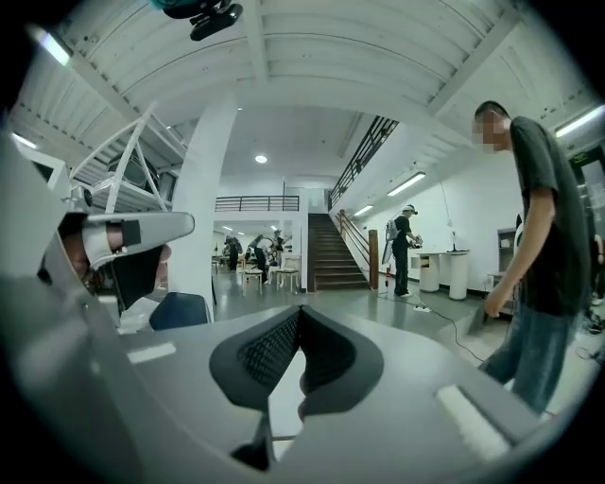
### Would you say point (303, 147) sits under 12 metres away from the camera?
Yes.

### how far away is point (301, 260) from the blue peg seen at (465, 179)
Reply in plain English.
No blue peg in view, so I can't say.

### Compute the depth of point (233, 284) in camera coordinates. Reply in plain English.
About 3.06 metres.

